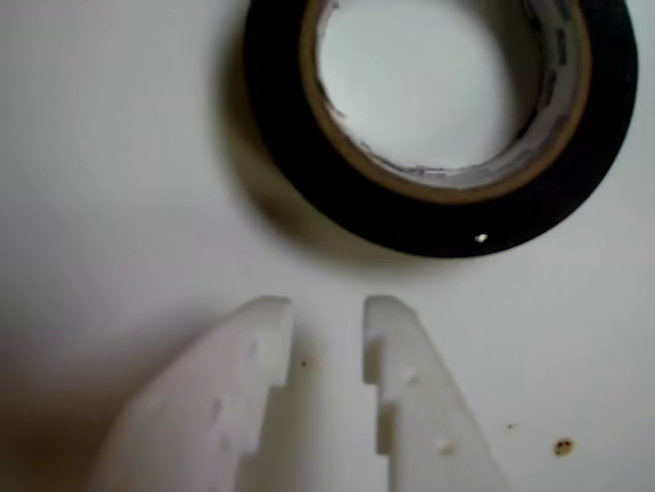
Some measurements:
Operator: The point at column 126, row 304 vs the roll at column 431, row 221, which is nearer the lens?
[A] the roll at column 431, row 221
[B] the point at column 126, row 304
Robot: A
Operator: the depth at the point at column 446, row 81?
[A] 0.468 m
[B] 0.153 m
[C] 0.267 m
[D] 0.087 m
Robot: B
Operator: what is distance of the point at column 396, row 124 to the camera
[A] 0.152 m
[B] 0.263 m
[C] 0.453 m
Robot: A
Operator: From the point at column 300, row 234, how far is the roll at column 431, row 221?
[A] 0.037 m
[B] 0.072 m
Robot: B
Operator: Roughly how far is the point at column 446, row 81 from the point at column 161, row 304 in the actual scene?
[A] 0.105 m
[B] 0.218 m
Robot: B
